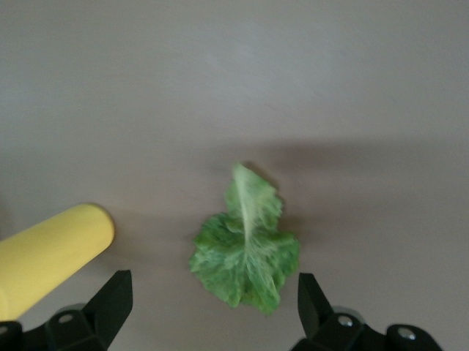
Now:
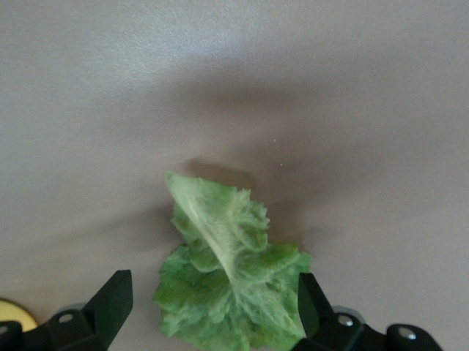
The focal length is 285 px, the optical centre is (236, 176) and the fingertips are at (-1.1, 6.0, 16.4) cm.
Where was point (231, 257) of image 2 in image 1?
[251, 227]
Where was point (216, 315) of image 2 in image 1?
[228, 262]
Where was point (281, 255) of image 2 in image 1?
[282, 236]
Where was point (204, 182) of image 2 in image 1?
[252, 173]
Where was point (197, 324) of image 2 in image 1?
[212, 269]
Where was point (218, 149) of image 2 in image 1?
[265, 160]
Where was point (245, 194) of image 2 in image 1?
[272, 189]
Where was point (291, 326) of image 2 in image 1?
[273, 289]
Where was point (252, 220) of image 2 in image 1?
[271, 207]
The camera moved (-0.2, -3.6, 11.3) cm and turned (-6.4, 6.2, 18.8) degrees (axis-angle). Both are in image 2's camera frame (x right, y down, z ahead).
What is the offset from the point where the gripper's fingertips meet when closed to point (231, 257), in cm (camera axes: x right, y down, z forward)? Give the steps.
Same point in image 1: (251, 227)
Lens distortion: small
Without the rotation = (251, 227) rotated by (6.4, -6.2, -18.8) degrees = (231, 193)
Parallax in y = 193 - 257 = -64 px
Pixels from centre = 193 - 176 = 17 px
Depth = (focal length × move down - pixels from centre × move ahead) / parallax = (285 × (-3.6) - 17 × 11.3) / (-64) = (-1026 - 192.1) / (-64) = -1218.1 / (-64) = 19.0 cm
Right of the camera = (x - centre x) × depth / focal length = (231 - 236) × 19.0 / 285 = -0.3 cm
Down from the camera = (y - centre y) × depth / focal length = (257 - 176) × 19.0 / 285 = 5.4 cm
Offset = (right, down, depth) - fingertips = (-0.3, 5.4, 19.0) - (-1.1, 6.0, 16.4) = (0.8, -0.6, 2.6) cm
Between the fingers? no
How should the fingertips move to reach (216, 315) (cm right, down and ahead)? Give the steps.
Same point in image 1: (228, 262)
Lens distortion: small
Without the rotation = (228, 262) rotated by (6.4, -6.2, -18.8) degrees = (221, 232)
Parallax in y = 232 - 315 = -83 px
Pixels from centre = 232 - 176 = 56 px
Depth = (focal length × move down - pixels from centre × move ahead) / parallax = (285 × (-3.6) - 56 × 11.3) / (-83) = (-1026 - 632.8) / (-83) = -1658.8 / (-83) = 20.0 cm
Right of the camera = (x - centre x) × depth / focal length = (216 - 236) × 20.0 / 285 = -1.4 cm
Down from the camera = (y - centre y) × depth / focal length = (315 - 176) × 20.0 / 285 = 9.8 cm
Offset = (right, down, depth) - fingertips = (-1.4, 9.8, 20.0) - (-1.1, 6.0, 16.4) = (-0.3, 3.8, 3.6) cm
Between the fingers? no
